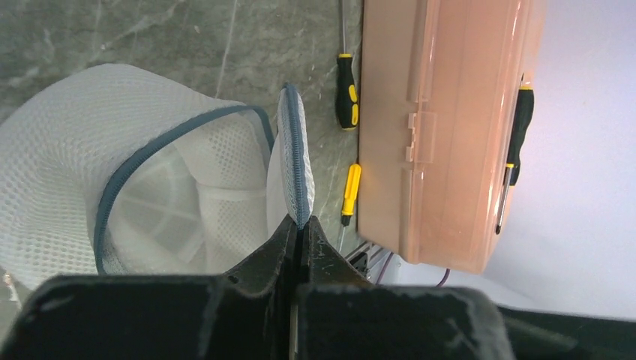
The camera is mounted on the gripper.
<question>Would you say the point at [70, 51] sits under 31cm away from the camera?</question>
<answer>yes</answer>
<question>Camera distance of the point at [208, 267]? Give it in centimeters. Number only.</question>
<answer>29.3</answer>
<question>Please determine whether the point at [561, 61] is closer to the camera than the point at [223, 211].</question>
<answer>no</answer>
